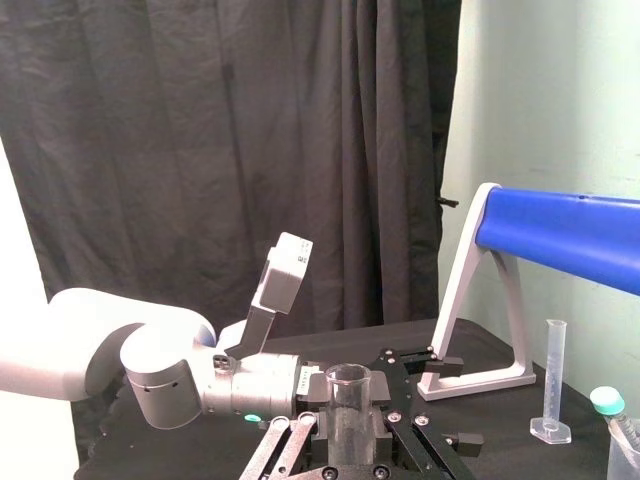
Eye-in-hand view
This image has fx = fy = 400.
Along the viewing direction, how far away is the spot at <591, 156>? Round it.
77cm
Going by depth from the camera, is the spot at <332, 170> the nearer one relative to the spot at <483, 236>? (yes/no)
no
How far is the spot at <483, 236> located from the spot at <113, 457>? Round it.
49cm
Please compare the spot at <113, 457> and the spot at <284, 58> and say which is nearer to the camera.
the spot at <113, 457>
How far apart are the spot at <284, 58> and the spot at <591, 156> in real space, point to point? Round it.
78cm
